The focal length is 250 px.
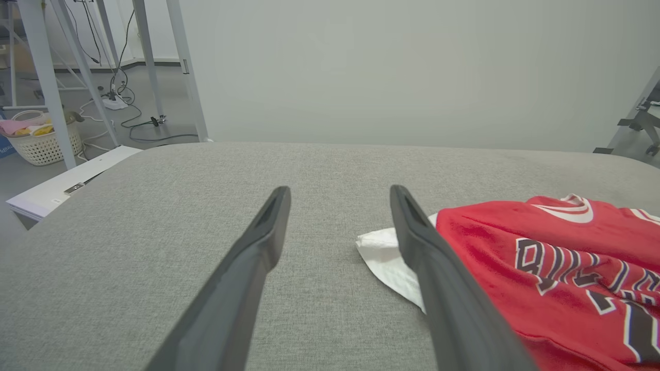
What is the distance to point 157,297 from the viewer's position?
20.4 cm

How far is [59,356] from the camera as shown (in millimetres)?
164

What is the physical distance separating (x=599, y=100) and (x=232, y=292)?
0.954 m

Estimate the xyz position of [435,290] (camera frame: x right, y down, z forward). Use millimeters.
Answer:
(28, 30, 66)

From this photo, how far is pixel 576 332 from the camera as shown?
0.577 feet

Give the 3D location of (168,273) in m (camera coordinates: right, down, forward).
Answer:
(-0.145, 0.086, 0.222)

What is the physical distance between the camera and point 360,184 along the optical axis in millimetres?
341

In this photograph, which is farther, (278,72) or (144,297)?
(278,72)

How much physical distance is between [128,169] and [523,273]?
51.7cm

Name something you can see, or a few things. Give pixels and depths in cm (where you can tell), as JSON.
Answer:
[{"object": "basket", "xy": [42, 141]}, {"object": "garment", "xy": [557, 268], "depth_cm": 21.4}]

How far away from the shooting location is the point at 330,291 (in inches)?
8.39

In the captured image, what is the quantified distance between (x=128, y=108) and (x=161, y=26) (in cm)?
136.5

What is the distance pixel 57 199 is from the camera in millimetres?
581

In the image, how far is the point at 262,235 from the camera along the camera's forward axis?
0.079m

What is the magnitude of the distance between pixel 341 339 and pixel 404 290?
2.65 inches

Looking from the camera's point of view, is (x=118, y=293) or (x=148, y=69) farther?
(x=148, y=69)

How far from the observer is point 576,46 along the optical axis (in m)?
0.557

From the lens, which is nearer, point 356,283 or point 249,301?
point 249,301
